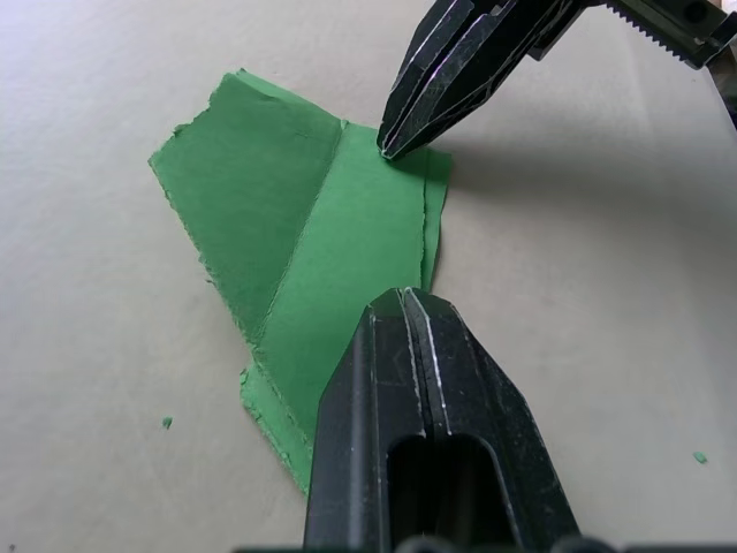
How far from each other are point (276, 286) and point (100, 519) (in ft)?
0.19

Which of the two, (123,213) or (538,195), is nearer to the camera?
(123,213)

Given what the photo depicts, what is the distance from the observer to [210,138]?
0.424ft

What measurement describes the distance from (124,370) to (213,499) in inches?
1.40

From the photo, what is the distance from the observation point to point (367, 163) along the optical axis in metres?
0.15

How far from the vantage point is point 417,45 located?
0.489 feet

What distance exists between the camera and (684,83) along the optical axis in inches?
10.35

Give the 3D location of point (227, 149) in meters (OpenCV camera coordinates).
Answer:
(-0.040, -0.036, 0.129)

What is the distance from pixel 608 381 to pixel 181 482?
0.11m

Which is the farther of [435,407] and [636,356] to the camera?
[636,356]

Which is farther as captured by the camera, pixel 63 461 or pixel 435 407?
pixel 63 461

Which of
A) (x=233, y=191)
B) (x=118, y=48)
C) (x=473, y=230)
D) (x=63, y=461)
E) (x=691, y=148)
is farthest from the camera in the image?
(x=691, y=148)

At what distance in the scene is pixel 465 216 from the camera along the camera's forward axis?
15.1 cm

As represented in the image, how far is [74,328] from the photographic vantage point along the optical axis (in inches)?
4.13

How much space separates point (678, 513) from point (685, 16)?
0.440 feet

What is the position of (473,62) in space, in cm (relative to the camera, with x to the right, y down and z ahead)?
(3.1, -6.3, 13.4)

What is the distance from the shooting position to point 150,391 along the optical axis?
0.10 m

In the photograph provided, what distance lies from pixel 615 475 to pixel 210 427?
9.4 cm

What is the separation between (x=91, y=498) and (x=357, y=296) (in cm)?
6.7

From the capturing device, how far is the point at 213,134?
0.13 metres

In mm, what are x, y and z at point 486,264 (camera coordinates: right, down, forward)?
(36, -3, 140)

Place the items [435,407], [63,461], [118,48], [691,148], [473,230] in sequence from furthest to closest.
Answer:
[691,148] > [118,48] > [473,230] > [63,461] > [435,407]

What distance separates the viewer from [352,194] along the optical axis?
138 mm
